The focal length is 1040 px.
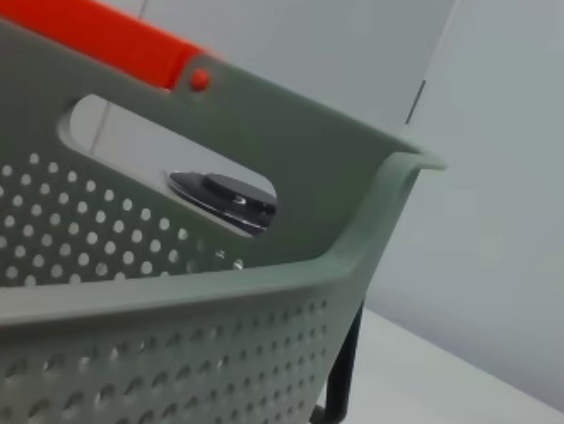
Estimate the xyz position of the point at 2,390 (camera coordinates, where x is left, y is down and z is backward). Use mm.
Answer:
(51, 33, -197)

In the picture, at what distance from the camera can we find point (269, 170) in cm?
41.9

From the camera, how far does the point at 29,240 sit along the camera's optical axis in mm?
465

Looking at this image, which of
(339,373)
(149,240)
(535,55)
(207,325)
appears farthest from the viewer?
(535,55)

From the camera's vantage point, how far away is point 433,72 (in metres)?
0.907

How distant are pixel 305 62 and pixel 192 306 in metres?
0.526

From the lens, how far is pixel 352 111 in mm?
826

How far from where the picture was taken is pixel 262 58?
69.2cm

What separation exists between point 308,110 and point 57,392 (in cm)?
22.1

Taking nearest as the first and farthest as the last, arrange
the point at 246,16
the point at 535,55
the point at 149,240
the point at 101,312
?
the point at 101,312
the point at 149,240
the point at 246,16
the point at 535,55

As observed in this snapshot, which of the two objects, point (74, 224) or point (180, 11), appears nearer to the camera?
point (74, 224)

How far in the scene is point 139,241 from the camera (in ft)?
1.460

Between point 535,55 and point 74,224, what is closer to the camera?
point 74,224

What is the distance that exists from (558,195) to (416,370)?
202 millimetres

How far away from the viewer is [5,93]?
18.35 inches

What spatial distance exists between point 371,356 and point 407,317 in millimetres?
149

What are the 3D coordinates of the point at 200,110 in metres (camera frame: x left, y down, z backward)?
(0.034, -0.042, -0.435)

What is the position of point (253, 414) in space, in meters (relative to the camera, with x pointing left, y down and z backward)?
(0.008, 0.060, -0.310)

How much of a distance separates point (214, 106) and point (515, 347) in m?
0.534

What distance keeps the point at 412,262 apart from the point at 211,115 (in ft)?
1.690

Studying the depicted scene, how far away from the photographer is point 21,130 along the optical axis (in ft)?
1.528

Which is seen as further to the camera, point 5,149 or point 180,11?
point 180,11

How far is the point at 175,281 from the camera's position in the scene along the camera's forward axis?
230 mm
